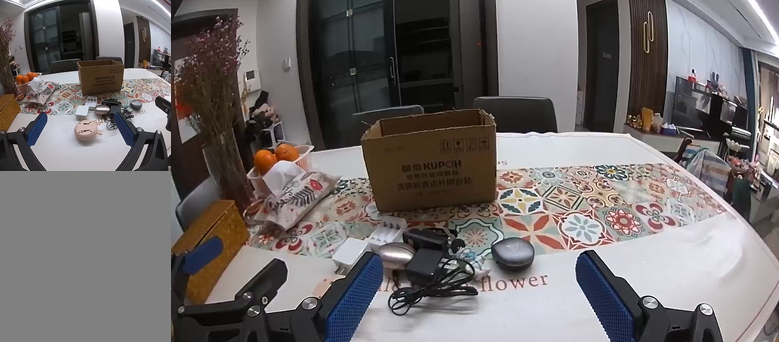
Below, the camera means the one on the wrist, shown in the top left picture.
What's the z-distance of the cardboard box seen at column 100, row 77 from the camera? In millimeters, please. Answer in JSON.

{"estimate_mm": 381}

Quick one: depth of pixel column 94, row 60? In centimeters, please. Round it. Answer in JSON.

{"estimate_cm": 48}

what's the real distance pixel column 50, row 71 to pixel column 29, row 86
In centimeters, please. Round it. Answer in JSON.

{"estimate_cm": 48}

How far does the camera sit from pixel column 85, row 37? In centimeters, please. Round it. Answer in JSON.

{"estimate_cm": 155}

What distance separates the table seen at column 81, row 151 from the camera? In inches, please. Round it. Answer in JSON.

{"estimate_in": 7}

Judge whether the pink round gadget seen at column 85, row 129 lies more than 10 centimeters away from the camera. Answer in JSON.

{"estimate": true}

